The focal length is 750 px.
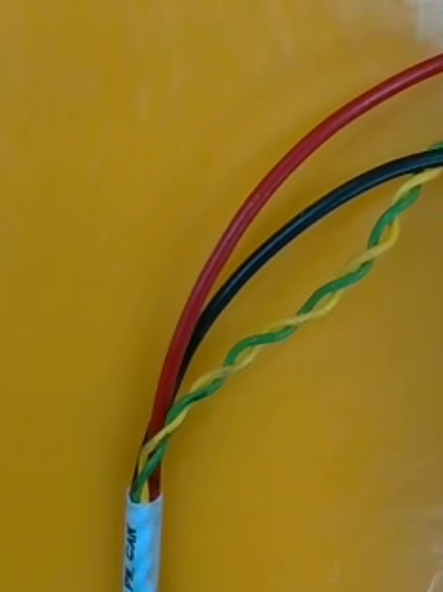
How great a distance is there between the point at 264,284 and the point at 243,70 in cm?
2.5

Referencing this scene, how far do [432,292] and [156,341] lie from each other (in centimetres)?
3.4

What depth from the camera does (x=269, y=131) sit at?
0.088 metres

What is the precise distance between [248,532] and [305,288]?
0.108ft

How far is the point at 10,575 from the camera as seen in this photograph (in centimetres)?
9.4

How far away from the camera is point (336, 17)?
0.285 ft

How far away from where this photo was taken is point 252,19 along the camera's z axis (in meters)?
0.085

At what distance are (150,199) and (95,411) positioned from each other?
2.7 centimetres

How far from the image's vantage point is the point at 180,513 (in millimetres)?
96

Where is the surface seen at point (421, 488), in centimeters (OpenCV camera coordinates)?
(2.6, 2.5, 10.0)

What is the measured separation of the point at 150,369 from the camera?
9.1 cm

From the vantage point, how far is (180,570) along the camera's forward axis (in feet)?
0.319

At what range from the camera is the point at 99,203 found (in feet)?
0.284

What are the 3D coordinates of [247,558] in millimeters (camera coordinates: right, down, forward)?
(3, 35, 98)

